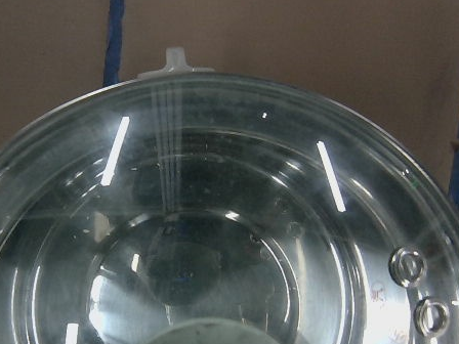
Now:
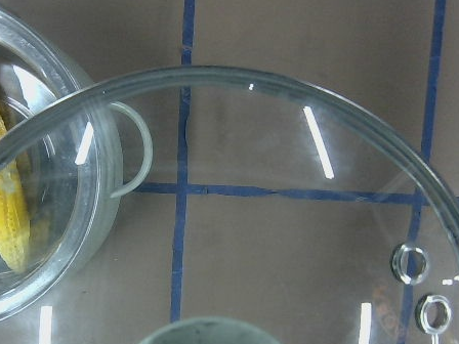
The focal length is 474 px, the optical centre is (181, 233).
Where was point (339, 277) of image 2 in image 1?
out of view
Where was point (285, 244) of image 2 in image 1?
out of view
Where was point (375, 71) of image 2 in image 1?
out of view
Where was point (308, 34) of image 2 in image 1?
out of view
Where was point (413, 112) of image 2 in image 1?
out of view
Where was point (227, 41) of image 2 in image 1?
out of view
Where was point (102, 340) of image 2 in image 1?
out of view
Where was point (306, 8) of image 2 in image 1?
out of view
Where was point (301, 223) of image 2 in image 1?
out of view
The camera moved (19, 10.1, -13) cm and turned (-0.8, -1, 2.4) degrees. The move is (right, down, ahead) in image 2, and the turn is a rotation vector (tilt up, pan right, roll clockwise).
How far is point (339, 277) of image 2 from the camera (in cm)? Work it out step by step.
In image 1: out of view, so can't triangulate
Depth by eye ≈ 47.8 cm
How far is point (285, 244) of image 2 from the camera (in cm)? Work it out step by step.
In image 1: out of view, so can't triangulate
Depth by eye ≈ 47.3 cm
